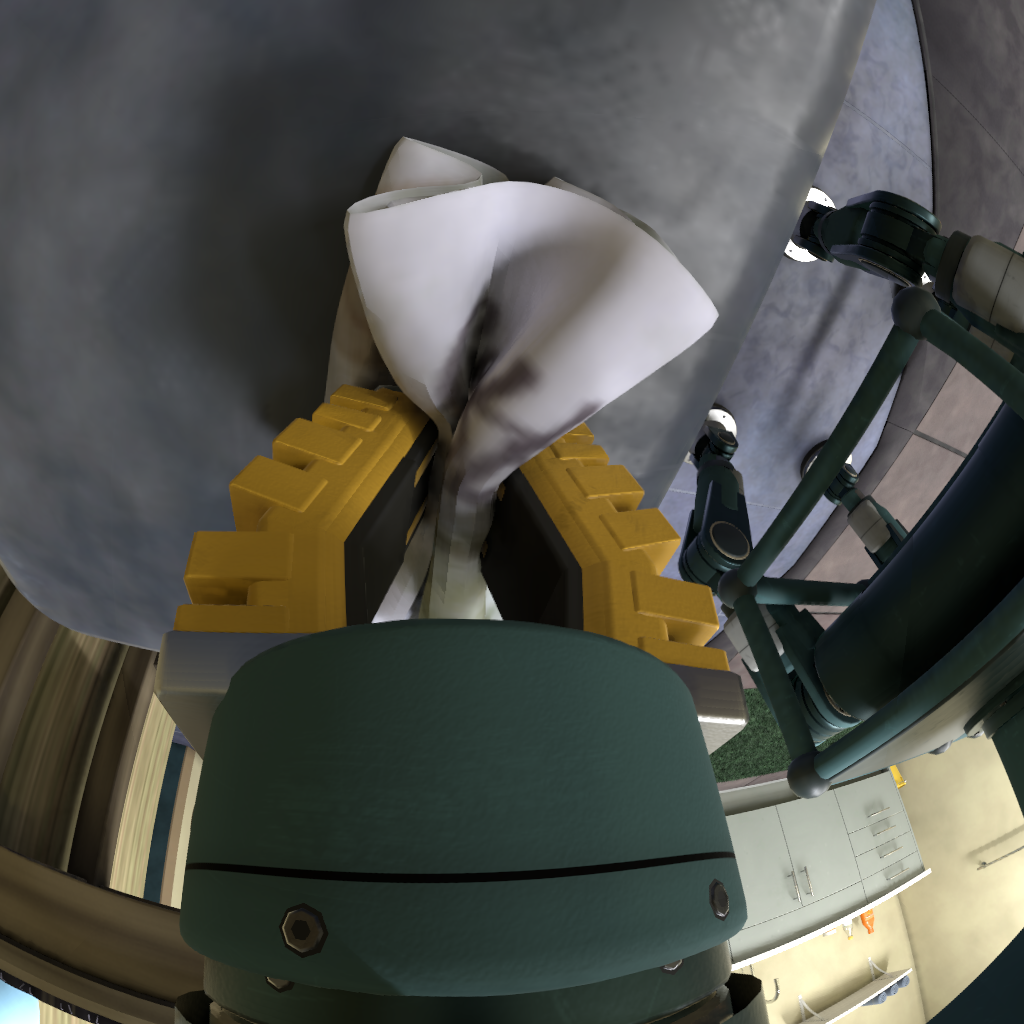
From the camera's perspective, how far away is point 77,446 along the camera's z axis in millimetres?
118

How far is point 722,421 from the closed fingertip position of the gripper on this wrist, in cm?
61.2

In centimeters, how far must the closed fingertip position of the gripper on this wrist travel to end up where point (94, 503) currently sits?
13.0

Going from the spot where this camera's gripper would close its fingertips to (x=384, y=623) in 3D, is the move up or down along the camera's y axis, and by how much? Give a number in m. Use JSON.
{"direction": "down", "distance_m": 0.019}

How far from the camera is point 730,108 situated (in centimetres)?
7.7

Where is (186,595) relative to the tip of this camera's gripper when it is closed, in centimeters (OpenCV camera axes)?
(-11.2, 4.0, 5.1)

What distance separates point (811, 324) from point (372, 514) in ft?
2.26

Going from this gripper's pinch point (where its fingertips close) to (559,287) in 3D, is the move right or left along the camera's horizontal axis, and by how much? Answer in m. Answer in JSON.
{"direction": "right", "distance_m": 0.022}

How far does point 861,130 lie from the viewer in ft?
1.25

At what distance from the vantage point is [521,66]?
0.07 meters

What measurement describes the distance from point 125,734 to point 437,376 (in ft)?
1.95

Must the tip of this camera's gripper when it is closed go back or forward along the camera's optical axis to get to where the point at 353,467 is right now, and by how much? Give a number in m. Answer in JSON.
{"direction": "back", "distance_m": 0.032}

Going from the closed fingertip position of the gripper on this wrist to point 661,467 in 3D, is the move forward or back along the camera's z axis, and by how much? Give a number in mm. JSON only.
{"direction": "forward", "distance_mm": 31}

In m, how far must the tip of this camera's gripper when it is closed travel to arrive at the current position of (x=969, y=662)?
0.27

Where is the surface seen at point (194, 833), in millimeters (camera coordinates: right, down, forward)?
(-32, 33, 38)

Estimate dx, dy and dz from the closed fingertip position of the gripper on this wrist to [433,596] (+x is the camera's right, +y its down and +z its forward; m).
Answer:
(-0.005, 0.028, 0.000)

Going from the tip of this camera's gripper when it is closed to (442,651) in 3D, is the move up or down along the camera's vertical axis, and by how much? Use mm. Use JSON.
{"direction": "down", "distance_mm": 20}

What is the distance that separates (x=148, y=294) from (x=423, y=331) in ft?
0.25

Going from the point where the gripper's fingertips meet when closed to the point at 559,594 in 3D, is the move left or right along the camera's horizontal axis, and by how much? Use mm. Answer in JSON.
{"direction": "right", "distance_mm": 21}

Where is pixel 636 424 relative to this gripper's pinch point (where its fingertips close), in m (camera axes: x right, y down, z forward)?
(0.047, -0.015, 0.016)
